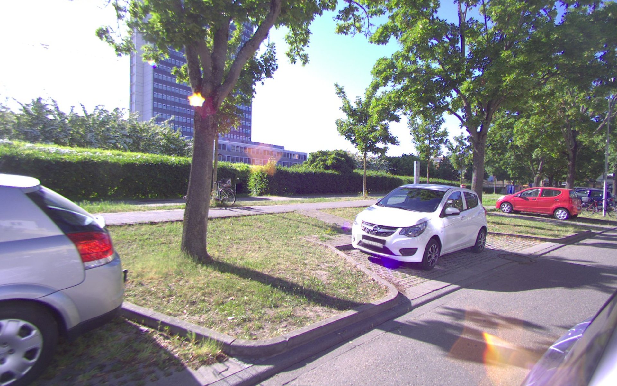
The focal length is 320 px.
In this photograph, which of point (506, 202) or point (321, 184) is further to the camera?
point (321, 184)

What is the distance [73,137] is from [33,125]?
359cm

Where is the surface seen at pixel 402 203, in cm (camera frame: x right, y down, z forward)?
(194, 27, 633)

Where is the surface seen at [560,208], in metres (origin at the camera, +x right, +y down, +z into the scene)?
(12.02, 0.89, 14.97)

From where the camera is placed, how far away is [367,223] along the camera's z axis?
602 centimetres

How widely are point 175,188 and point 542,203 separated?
17329 millimetres

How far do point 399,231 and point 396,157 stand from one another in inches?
2827

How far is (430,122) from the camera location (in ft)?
85.6

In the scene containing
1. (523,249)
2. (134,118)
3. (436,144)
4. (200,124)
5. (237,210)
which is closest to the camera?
(200,124)

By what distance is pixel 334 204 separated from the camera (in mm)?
13505

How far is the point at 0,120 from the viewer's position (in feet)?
79.0

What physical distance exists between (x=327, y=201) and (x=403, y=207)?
27.7 feet

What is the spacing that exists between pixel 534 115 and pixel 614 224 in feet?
21.7

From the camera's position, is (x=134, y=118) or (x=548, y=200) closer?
(x=548, y=200)

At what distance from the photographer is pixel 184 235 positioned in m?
5.18

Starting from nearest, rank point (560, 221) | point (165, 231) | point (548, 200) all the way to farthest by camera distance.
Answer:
1. point (165, 231)
2. point (560, 221)
3. point (548, 200)

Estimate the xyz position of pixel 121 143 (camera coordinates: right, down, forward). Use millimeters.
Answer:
(-15121, -3644, 26401)

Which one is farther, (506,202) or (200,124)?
(506,202)

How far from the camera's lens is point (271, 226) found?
8.31 m

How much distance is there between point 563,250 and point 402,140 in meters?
11.2

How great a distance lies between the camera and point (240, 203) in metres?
11.6

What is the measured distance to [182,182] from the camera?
46.8ft

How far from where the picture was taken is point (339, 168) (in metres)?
23.8
